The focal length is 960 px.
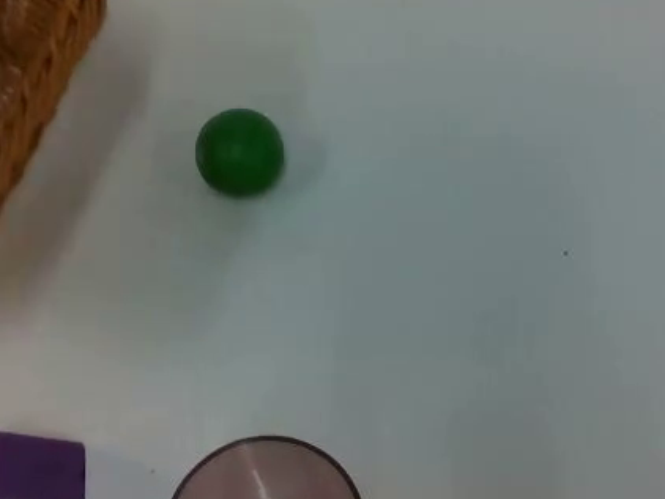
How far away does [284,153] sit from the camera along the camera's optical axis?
517mm

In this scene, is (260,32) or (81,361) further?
(260,32)

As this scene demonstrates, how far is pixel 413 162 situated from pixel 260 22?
0.436 ft

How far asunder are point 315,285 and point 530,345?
4.24 inches

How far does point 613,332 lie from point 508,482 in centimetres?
9.1

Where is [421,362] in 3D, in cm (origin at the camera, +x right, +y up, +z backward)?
(4.2, -5.3, -44.8)

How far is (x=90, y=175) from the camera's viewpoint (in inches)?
20.37

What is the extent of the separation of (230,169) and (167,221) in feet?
0.16

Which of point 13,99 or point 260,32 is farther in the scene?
point 260,32

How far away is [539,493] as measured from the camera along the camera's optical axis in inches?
16.23

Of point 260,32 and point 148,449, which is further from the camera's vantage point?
point 260,32

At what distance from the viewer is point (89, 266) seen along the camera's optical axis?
19.21 inches

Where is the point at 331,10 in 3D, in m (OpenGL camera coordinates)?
(0.000, 0.138, -0.568)

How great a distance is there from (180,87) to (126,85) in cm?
3.0

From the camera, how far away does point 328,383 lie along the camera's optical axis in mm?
446

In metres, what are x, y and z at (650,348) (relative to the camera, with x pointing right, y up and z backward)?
(0.148, -0.046, -0.444)

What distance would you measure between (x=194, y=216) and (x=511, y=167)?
0.546 feet

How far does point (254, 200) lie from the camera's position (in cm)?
50.2

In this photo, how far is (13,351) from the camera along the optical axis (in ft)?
1.53

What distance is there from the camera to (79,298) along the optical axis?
1.570ft

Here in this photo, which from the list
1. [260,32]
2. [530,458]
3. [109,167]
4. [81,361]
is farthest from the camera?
[260,32]

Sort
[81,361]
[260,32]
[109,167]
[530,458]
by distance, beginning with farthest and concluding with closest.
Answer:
1. [260,32]
2. [109,167]
3. [81,361]
4. [530,458]

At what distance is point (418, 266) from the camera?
475 millimetres
